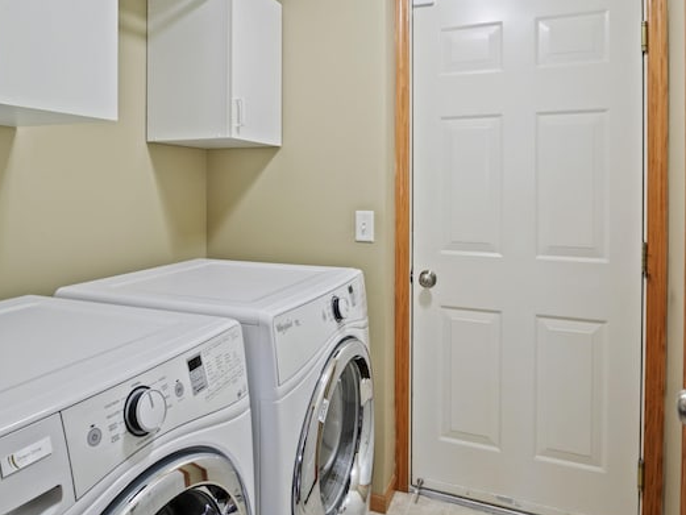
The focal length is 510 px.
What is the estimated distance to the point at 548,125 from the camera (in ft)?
6.37

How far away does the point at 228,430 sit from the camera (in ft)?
3.25

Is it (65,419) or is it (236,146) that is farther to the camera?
(236,146)

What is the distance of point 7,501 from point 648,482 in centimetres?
204

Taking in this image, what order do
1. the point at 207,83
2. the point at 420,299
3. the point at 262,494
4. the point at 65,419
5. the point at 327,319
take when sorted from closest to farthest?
the point at 65,419
the point at 262,494
the point at 327,319
the point at 207,83
the point at 420,299

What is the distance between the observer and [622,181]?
1.87m

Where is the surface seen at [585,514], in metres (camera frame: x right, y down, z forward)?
(0.93, 0.99, 1.97)

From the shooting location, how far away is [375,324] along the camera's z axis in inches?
81.1

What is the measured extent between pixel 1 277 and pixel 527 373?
185 centimetres

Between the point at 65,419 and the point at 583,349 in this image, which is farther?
the point at 583,349

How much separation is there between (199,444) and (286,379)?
12.2 inches

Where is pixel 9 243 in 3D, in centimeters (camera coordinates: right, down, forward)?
(-96, -4, 142)

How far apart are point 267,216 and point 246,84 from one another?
1.86 ft

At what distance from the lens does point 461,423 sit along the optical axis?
212cm

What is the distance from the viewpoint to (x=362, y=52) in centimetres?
201

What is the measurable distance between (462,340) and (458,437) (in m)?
0.42

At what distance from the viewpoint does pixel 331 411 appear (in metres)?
1.62

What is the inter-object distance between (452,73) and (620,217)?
2.76ft

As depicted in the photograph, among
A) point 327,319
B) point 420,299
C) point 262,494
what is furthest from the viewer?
point 420,299

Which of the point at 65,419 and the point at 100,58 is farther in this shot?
the point at 100,58

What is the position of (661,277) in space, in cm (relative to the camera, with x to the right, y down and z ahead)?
(111, 7, 181)

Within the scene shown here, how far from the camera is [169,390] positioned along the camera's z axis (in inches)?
33.6

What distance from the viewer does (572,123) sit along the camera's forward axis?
191 centimetres
